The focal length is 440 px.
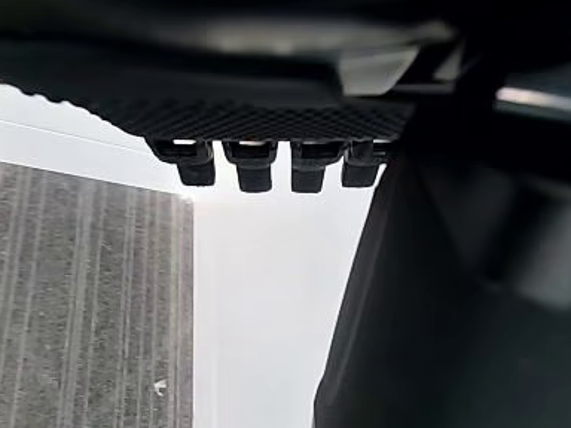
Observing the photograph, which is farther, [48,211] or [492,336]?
[48,211]

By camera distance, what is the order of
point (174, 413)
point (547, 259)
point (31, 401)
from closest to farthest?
point (547, 259) → point (31, 401) → point (174, 413)

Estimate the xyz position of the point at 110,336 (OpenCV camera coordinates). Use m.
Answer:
(-0.236, 0.165, 0.579)

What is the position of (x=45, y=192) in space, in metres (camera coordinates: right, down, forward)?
(-0.339, -0.030, 0.625)

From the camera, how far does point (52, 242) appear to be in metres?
0.598

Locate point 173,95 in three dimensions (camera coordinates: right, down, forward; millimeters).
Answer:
(-15, -15, 60)

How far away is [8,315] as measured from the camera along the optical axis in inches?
21.05

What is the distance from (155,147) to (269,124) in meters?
0.049

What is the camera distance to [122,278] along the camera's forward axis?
2.035 feet

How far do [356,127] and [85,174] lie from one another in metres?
0.669

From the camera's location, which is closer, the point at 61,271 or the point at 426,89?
the point at 426,89

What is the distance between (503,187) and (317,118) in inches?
1.16

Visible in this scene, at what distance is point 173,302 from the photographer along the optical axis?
64.0cm

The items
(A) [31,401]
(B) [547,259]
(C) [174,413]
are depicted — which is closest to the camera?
(B) [547,259]

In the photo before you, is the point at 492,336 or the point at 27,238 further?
the point at 27,238

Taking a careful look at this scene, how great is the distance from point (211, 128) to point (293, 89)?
25mm

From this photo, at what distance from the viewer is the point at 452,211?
4.3 cm

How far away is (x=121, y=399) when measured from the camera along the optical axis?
21.68 inches

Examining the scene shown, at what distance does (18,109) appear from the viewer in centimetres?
53.9

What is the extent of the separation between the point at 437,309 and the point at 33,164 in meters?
0.699

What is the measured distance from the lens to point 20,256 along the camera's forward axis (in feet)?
1.876

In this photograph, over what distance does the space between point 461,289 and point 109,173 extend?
681 millimetres

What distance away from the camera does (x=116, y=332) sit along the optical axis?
23.02 inches
